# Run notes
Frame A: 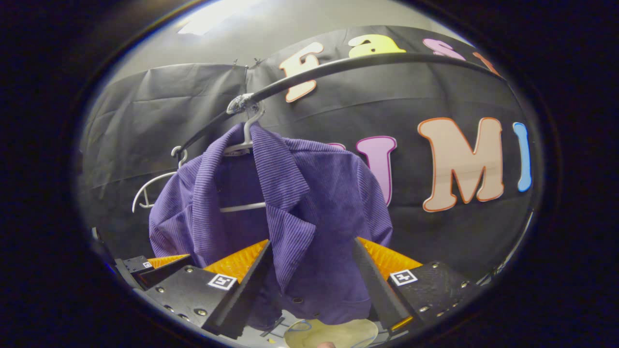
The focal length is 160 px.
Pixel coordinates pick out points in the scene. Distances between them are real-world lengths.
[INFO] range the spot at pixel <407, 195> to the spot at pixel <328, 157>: 319 mm
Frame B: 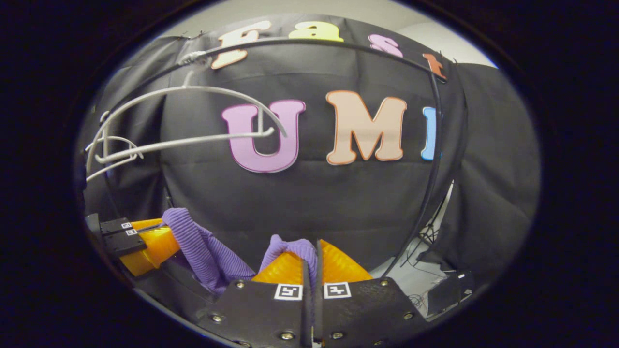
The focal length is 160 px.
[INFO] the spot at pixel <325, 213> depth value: 621 mm
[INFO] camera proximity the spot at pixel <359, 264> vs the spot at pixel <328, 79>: The spot at pixel <328, 79>
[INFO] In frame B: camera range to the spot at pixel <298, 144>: 524 mm
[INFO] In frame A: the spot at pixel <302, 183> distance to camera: 185 mm
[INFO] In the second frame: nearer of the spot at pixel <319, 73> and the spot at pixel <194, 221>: The spot at pixel <319, 73>
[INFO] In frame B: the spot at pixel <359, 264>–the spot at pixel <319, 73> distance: 1128 mm
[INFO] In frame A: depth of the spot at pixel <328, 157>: 218 mm
